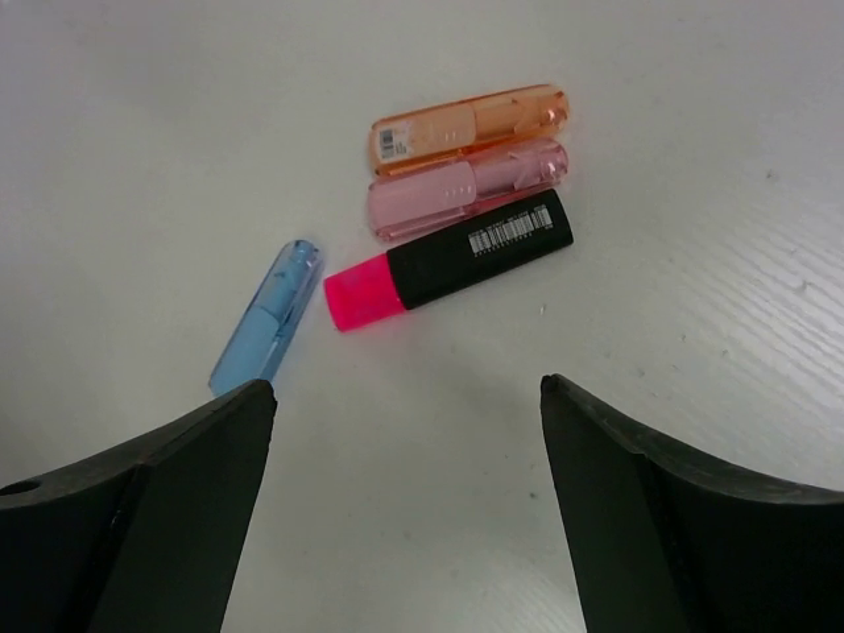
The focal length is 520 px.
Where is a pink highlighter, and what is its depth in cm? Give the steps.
Pixel: (417, 203)
Edges: (369, 215), (567, 160)
Apparent size = sqrt((567 - 369)^2 + (215 - 160)^2) = 205 px
Real size ≈ 8.5 cm
Distance from the camera = focal length * real size / apparent size = 520 * 8.5 / 205 = 21.6 cm
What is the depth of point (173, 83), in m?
0.291
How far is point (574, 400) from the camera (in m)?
0.119
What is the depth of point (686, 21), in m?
0.203
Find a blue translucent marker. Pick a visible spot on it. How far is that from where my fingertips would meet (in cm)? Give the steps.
Where the fingertips would meet: at (406, 388), depth ≈ 14.9 cm
Blue translucent marker: at (256, 348), depth ≈ 24.1 cm
Ahead = object depth - fingertip depth = 24.1 - 14.9 = 9.2 cm
Right of the fingertips ≈ -7.3 cm
Down from the fingertips ≈ -0.6 cm
Total distance = sqrt(ahead^2 + right^2 + down^2) = sqrt(9.2^2 + (-7.3)^2 + (-0.6)^2) = 11.8 cm
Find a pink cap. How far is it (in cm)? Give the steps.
Pixel: (361, 296)
Edges: (352, 267), (371, 320)
Apparent size = sqrt((371 - 352)^2 + (320 - 267)^2) = 56 px
Real size ≈ 2.5 cm
Distance from the camera = focal length * real size / apparent size = 520 * 2.5 / 56 = 23.2 cm
